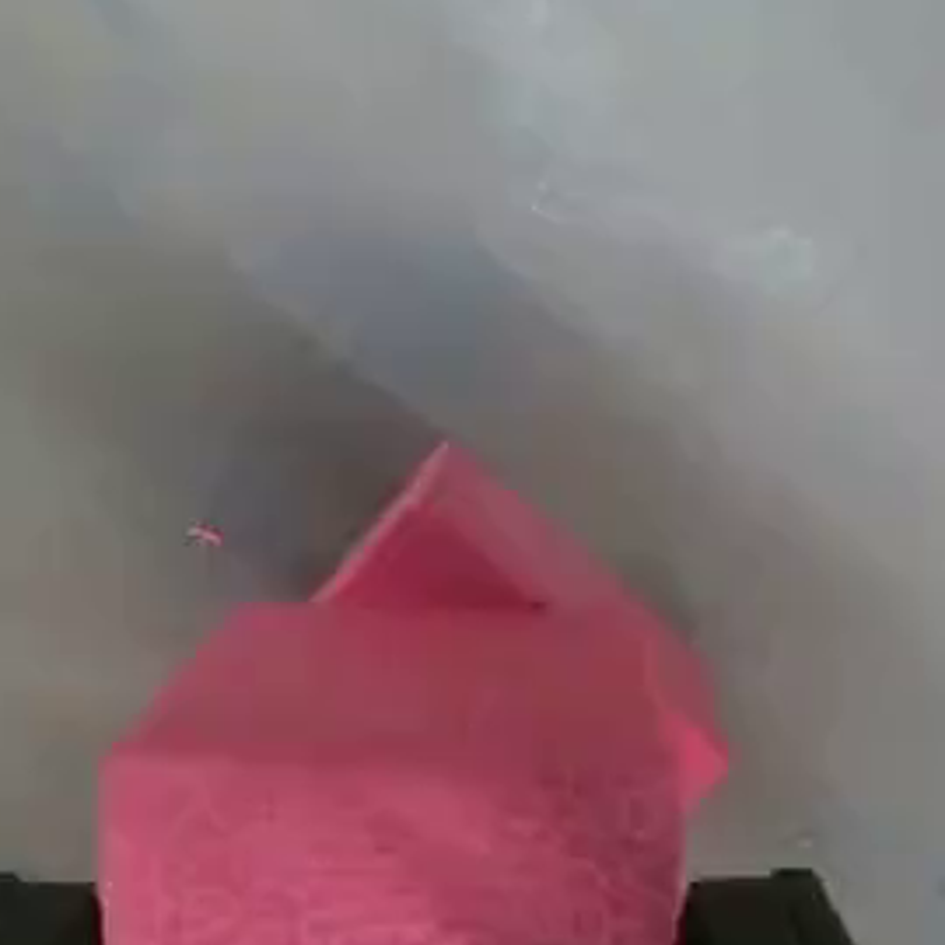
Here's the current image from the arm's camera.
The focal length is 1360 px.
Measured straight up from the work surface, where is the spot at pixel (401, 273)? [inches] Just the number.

0.0

